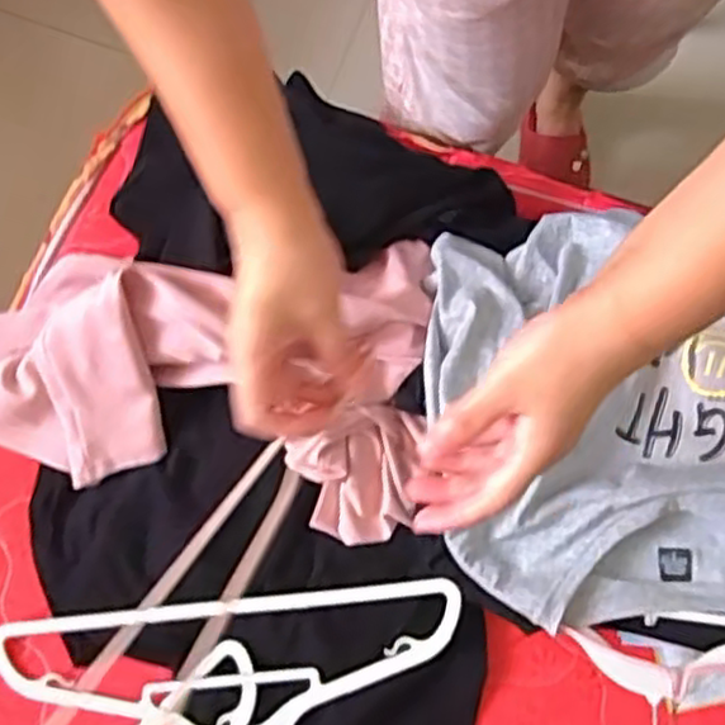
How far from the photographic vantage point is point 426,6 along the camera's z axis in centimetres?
67.6

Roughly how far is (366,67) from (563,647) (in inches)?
36.26

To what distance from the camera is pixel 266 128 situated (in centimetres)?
44.6

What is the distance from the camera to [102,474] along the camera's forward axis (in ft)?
2.598

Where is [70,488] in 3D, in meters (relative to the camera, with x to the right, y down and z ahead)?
(-0.265, 0.111, 0.792)

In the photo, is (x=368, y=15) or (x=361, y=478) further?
(x=368, y=15)

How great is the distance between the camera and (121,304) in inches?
27.99

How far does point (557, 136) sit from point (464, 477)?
0.889 meters

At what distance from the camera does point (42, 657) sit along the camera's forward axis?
0.778 m

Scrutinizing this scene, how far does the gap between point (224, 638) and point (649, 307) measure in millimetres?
535

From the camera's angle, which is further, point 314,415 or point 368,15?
point 368,15

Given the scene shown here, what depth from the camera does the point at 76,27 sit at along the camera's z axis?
149.6 cm

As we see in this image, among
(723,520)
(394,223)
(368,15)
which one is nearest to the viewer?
(723,520)

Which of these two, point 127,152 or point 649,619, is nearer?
point 649,619

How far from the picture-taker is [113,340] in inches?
28.34

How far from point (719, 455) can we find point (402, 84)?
1.570 feet

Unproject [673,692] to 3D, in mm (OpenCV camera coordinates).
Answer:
(247, 258, 706)

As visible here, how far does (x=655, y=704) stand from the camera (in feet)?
2.326

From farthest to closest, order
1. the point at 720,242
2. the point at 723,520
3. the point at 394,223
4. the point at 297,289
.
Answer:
the point at 394,223 → the point at 723,520 → the point at 297,289 → the point at 720,242

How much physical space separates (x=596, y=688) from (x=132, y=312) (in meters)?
0.524

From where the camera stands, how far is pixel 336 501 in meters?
0.782

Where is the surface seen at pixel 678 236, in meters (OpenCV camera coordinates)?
(0.151, -0.061, 0.400)
